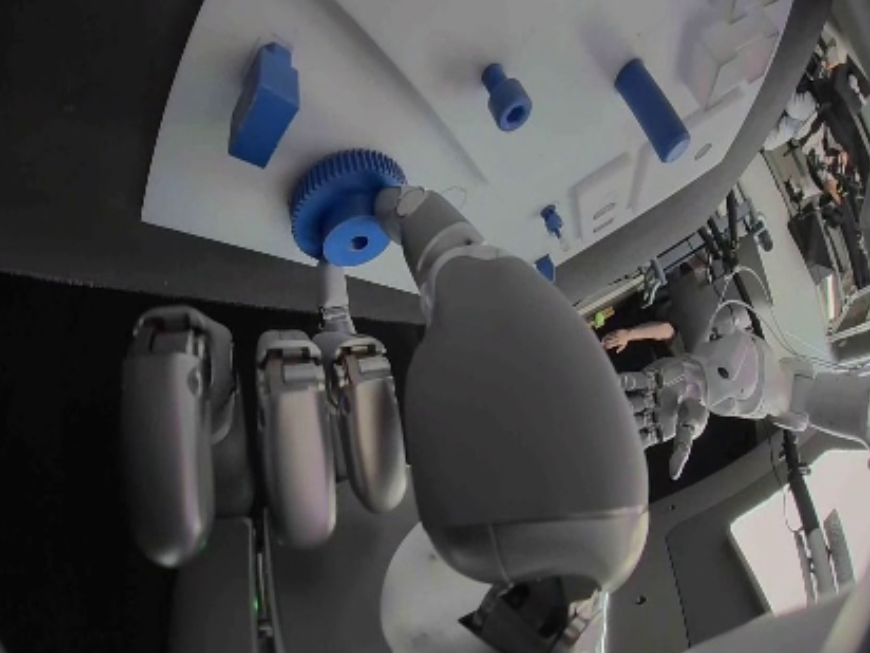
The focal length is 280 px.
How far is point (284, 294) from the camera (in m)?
0.205
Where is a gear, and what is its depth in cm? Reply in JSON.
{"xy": [345, 210], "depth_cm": 12.1}
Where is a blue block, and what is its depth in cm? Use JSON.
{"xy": [262, 102], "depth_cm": 5.9}
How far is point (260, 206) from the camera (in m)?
0.121
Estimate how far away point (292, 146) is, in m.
0.101
